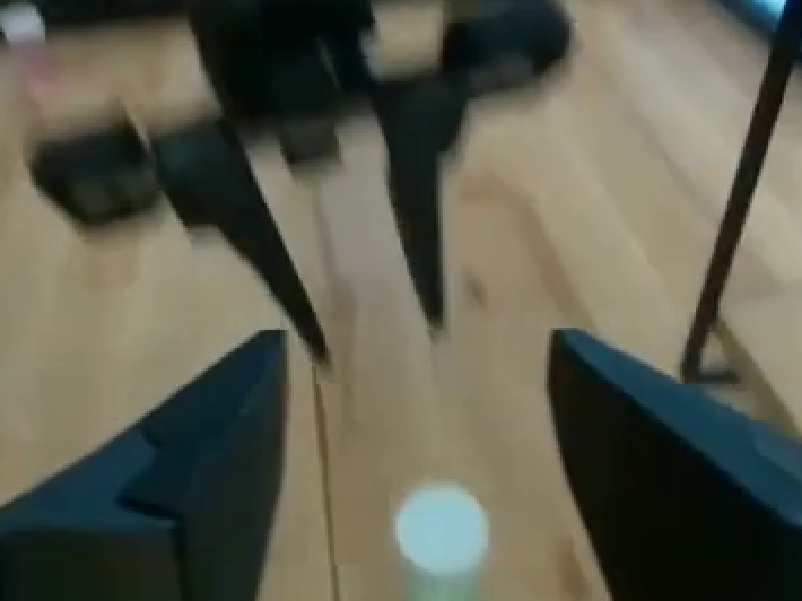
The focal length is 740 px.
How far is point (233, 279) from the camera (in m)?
0.381
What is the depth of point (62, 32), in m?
0.630
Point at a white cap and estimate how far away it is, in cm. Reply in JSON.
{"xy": [443, 529], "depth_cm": 20.3}
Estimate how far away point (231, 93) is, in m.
0.239
